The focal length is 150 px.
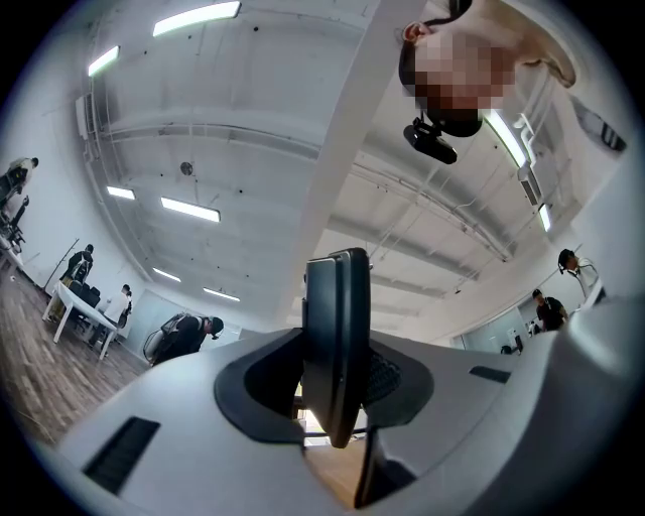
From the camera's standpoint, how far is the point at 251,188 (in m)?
2.602

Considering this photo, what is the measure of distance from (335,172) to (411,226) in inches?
106.63

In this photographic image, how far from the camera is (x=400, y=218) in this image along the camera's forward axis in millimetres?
2682

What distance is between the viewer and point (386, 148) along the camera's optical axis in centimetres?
183.0

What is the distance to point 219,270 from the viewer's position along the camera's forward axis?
4.742 m

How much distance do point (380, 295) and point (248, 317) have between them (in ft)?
16.472

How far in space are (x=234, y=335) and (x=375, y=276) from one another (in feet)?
17.678

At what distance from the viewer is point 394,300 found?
5367 millimetres

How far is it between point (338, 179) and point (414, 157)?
6.133 ft

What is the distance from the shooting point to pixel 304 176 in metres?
2.391

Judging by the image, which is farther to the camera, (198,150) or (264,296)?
(264,296)

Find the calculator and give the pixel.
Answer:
(336,343)

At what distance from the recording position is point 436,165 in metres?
1.853

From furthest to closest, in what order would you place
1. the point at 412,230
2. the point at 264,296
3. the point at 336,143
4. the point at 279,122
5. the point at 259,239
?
the point at 264,296
the point at 259,239
the point at 412,230
the point at 279,122
the point at 336,143

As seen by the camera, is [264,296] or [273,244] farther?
[264,296]

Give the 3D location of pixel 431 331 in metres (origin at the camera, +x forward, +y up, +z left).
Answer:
(5.087, -3.107, -4.546)

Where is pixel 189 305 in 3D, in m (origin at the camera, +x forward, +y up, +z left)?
(4.703, -1.960, 5.088)

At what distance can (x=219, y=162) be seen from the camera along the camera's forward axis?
2198 mm
